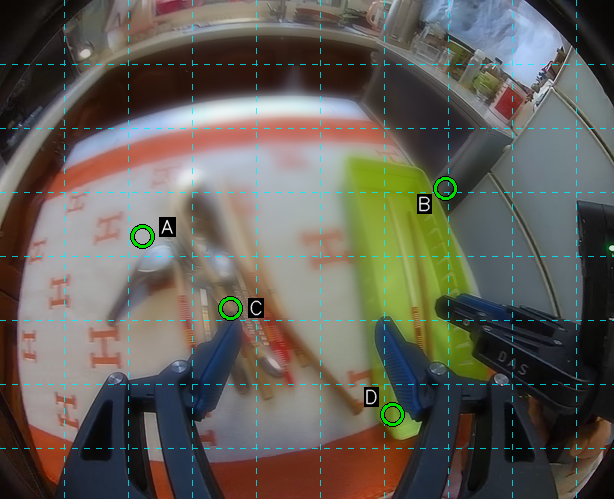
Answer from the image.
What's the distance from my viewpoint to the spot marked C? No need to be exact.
About 196 mm

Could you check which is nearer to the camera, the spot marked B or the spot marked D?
The spot marked D

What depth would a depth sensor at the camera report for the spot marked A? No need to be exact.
About 226 mm

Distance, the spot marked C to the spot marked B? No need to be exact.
About 710 mm

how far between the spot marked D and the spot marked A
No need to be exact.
About 311 mm

